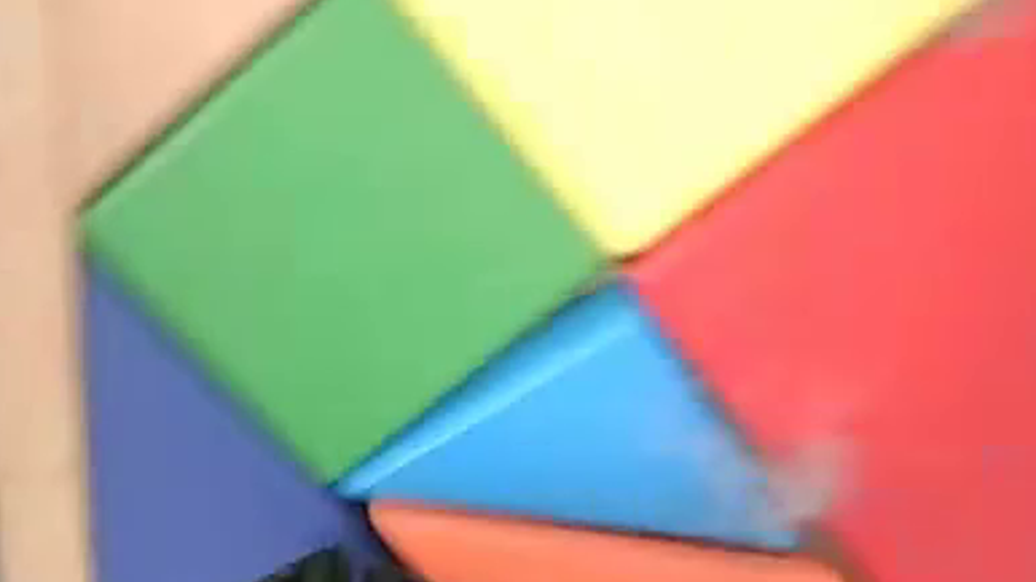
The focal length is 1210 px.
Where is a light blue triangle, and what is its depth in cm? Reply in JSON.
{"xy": [589, 427], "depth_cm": 12.3}
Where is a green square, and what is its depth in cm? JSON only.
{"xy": [344, 240], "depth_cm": 11.4}
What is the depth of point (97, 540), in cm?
12.9
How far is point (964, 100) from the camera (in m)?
0.109
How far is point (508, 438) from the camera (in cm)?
12.4
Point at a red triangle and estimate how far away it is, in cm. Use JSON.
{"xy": [911, 301], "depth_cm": 11.8}
